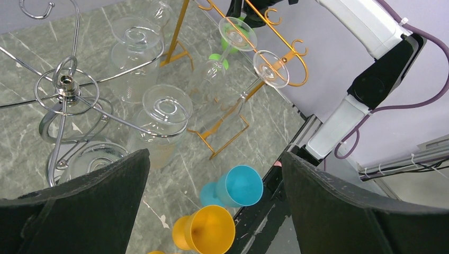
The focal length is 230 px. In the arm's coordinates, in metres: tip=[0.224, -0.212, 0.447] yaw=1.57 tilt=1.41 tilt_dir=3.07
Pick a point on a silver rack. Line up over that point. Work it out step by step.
Silver rack: at (68, 93)
Spot straight below the gripper: (138, 224)
Error right in the picture ~ -0.121 m
Error up in the picture ~ 0.084 m
Picture right, in the arm's axes = (cos(yaw), sin(yaw)) = (cos(1.57), sin(1.57)) = (0.001, 1.000)
Picture up, in the arm's axes = (-sin(yaw), cos(yaw)) = (-1.000, 0.001)
Move = error right * picture right + error up * picture up = -0.121 * (0.001, 1.000) + 0.084 * (-1.000, 0.001) = (-0.084, -0.121) m
New position = tip + move = (0.224, -0.212) + (-0.084, -0.121) = (0.140, -0.333) m
Length of the move = sqrt((-0.084)**2 + (-0.121)**2) = 0.147 m
Lined up before the move (within 0.02 m)? 0.147 >= 0.02, so no
